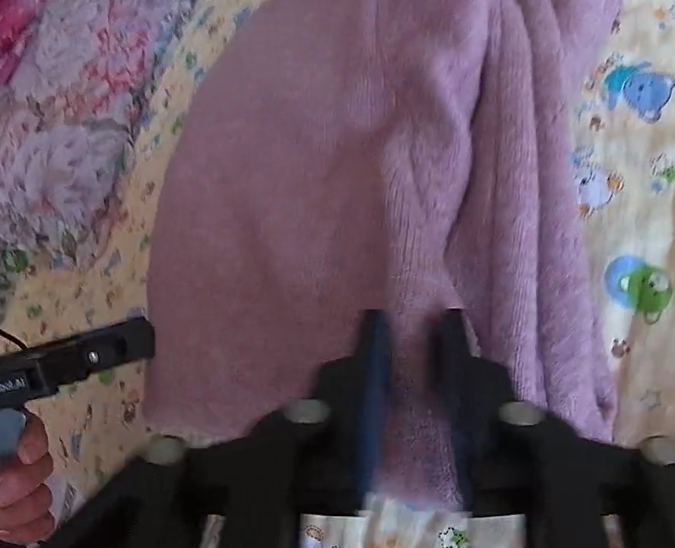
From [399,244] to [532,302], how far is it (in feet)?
0.140

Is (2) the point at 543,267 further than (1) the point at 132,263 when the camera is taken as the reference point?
No

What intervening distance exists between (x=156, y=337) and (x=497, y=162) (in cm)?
18.7

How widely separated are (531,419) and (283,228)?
129 mm

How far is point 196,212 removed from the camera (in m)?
0.228

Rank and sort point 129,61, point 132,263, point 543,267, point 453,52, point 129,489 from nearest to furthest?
point 129,489
point 543,267
point 453,52
point 132,263
point 129,61

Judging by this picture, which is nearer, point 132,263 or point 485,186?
point 485,186

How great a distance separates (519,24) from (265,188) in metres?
0.125

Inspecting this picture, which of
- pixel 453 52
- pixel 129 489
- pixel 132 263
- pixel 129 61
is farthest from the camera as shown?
pixel 129 61

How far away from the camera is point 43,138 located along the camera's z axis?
0.496 m

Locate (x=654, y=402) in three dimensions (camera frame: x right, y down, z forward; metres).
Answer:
(0.108, 0.050, 0.134)

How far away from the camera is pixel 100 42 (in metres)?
0.512

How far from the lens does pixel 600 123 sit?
0.177 m

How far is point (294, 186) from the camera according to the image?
189 mm

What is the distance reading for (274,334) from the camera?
177 mm

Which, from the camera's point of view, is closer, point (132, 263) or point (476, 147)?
point (476, 147)

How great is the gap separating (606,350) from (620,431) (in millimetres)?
32

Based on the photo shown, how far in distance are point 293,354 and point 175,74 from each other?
0.448 meters

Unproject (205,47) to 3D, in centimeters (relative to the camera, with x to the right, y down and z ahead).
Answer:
(-15.1, -23.7, 45.1)

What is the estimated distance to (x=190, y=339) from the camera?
21.3 centimetres

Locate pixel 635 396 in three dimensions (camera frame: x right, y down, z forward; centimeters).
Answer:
(10.4, 4.8, 14.0)

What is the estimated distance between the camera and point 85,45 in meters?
0.508

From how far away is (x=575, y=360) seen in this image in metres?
0.119
